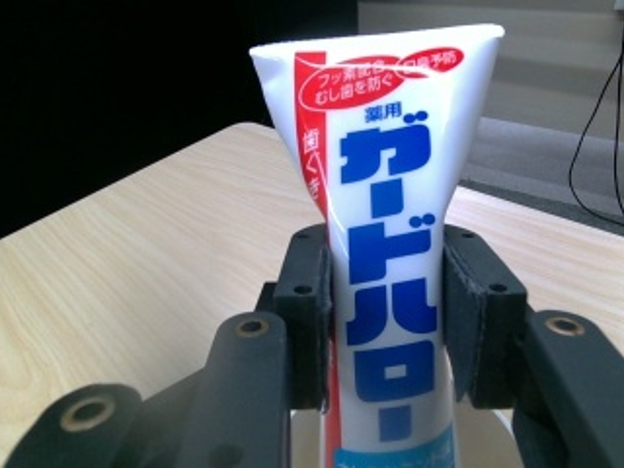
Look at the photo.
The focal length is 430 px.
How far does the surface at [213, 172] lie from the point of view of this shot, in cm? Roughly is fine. 49 cm
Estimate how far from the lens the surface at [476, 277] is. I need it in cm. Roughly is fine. 8 cm
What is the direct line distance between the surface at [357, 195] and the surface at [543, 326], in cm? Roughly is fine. 4 cm
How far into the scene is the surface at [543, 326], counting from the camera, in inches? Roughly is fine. 3 in
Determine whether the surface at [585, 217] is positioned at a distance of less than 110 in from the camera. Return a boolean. true
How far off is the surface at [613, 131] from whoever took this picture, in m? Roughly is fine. 1.15 m
